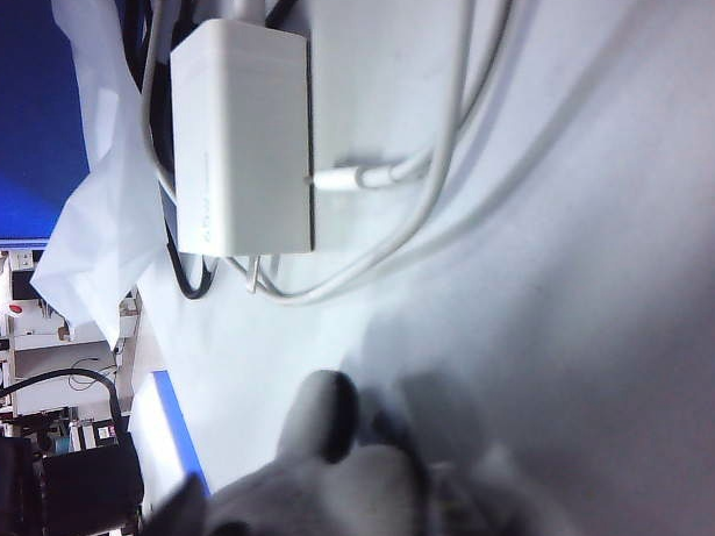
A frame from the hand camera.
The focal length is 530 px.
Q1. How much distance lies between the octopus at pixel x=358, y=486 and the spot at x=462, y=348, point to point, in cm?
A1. The distance is about 3.7 centimeters.

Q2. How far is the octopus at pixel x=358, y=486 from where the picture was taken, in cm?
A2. That's 10.8 centimeters.

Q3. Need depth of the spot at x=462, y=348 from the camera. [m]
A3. Roughly 0.119 meters from the viewpoint.

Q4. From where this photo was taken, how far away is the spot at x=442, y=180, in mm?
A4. Estimated at 115 millimeters.

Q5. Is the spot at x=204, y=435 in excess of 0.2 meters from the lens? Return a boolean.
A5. true

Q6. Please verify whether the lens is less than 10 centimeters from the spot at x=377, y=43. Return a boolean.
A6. false

